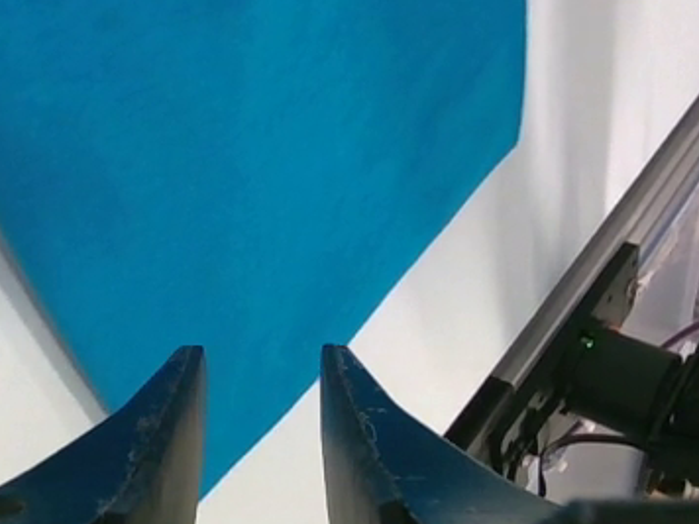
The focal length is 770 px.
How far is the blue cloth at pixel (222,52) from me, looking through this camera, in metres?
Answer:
about 0.198m
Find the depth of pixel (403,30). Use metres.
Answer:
about 0.261m
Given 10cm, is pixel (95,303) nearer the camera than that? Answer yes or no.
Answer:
no
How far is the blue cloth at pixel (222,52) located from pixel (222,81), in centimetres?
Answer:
about 0.8cm
